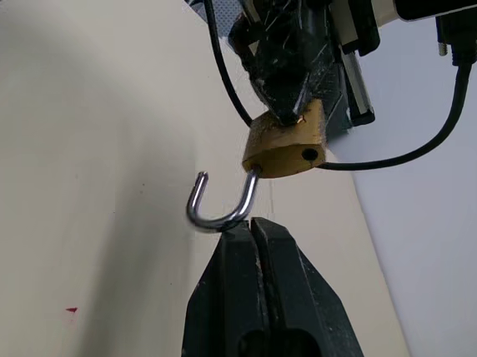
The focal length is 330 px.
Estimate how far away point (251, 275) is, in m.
0.07
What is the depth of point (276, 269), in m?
0.07
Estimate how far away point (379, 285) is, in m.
0.58
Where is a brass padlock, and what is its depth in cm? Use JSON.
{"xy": [282, 150], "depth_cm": 10.7}
